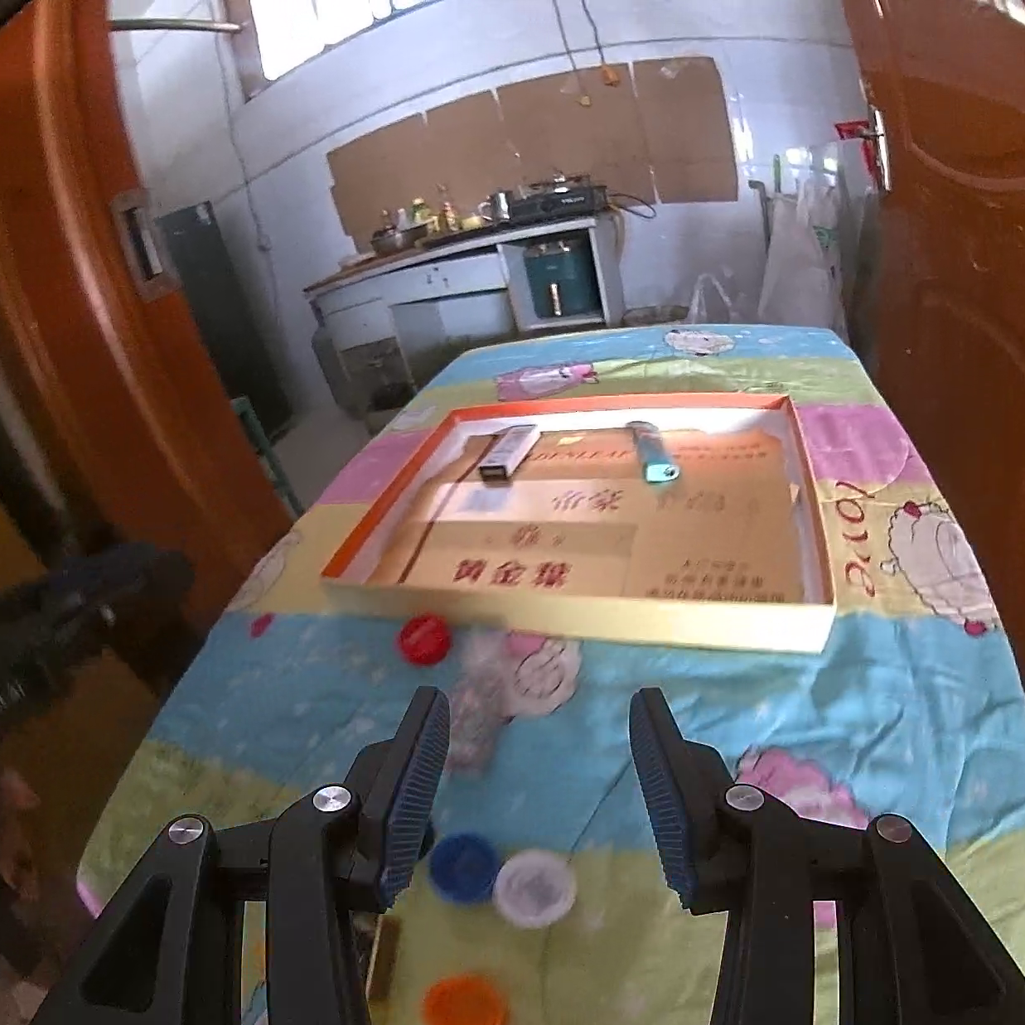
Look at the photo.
Q: If the white cap at pixel column 534, row 887 and the shallow cardboard box lid swapped places, would the white cap at pixel column 534, row 887 look bigger to the camera afterward?
A) yes
B) no
A: B)
Q: For the teal lighter to have a larger x coordinate than the red bottle cap at pixel column 425, row 640, which way must the x-axis increase across the image: right or left?
A) left
B) right
A: B)
Q: Reading the image line by line, starting at the top like a page of text, which of the teal lighter or the shallow cardboard box lid comes earlier?
A) the teal lighter
B) the shallow cardboard box lid
A: A)
Q: Going sideways from the right border of the picture to the blue cap at pixel column 463, row 866, would the path cross the teal lighter's horizontal position?
A) yes
B) no
A: A)
Q: From the camera's view, which of the two is not the leftmost: the shallow cardboard box lid or the red bottle cap at pixel column 425, row 640?
A) the shallow cardboard box lid
B) the red bottle cap
A: A)
